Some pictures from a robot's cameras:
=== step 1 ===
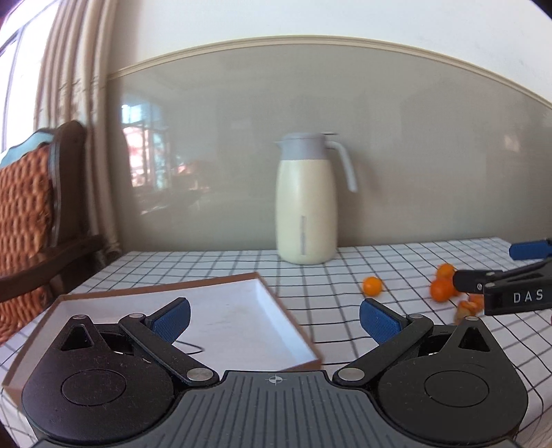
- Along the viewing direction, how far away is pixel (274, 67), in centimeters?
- Approximately 56.1 cm.
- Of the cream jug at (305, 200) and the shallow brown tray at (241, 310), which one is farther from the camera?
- The cream jug is further away.
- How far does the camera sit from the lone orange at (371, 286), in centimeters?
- The depth is 38.2 cm.
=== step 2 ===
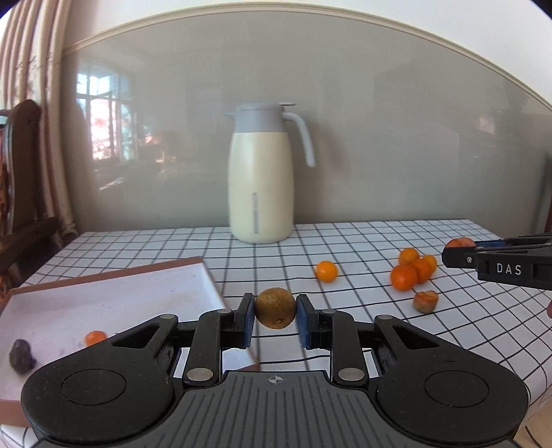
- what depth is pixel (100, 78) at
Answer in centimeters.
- 46.3 cm, roughly.
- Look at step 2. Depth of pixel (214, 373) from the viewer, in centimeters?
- Its depth is about 6.2 cm.
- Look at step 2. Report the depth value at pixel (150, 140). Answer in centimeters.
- About 54.6 cm from the camera.
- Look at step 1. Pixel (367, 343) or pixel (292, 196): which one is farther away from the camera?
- Pixel (292, 196) is deeper.
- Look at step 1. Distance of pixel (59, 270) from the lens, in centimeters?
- 42.7 cm.
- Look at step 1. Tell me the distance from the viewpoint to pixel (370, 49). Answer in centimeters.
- The camera is 53.1 cm from pixel (370, 49).
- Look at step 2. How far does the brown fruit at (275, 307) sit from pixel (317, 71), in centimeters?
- Estimated: 59.0 cm.
